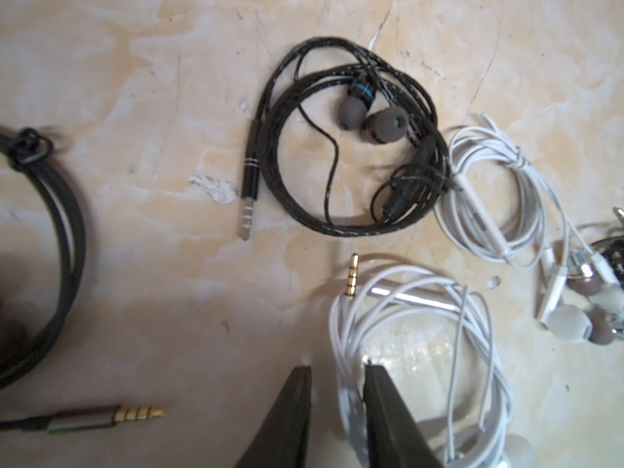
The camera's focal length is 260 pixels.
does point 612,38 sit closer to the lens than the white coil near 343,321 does No
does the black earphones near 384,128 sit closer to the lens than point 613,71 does Yes
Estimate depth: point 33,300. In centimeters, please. Approx. 9.2 centimeters
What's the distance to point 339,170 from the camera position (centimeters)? Approx. 10.9 centimeters
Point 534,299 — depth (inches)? Approx. 4.7 inches
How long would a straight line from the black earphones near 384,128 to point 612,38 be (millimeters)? Approx. 178 millimeters
